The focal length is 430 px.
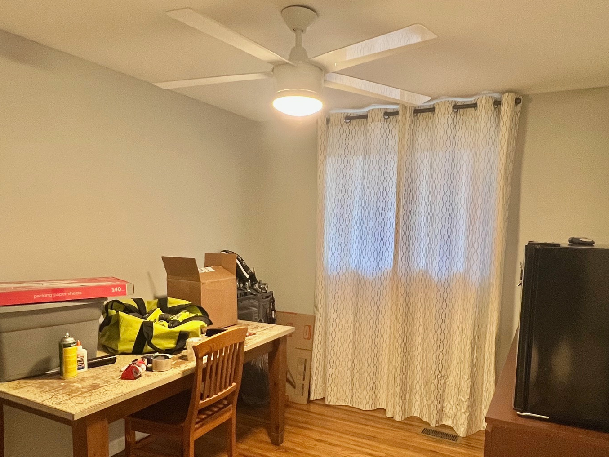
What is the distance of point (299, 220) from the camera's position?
3712 mm

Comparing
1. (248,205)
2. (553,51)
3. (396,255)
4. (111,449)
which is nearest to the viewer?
(553,51)

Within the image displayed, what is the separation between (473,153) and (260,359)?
7.11ft

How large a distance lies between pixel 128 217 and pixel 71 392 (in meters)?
1.30

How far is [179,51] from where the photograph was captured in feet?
7.71

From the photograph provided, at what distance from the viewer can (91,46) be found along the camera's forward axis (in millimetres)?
2337

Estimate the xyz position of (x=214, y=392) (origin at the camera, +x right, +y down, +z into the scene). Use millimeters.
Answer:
(-438, 812, 2078)

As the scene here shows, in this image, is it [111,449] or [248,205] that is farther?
[248,205]

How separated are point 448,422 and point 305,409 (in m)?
1.09

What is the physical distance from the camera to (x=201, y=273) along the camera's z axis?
2.56 m

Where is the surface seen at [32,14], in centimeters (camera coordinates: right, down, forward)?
(-115, -90, 201)

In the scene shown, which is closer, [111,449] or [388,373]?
[111,449]

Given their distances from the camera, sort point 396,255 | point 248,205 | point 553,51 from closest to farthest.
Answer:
point 553,51, point 396,255, point 248,205

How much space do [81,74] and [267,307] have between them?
189 cm

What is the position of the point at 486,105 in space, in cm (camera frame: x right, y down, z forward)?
(119, -79, 283)

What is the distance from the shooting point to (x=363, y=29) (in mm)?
1972

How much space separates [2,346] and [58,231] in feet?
2.48

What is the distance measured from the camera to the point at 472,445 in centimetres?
270

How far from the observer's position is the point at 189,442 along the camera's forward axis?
1.95 meters

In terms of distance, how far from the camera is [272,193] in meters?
3.84

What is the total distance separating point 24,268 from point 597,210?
327cm

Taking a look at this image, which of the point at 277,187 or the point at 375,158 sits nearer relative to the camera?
the point at 375,158

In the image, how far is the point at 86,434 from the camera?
1.55 meters
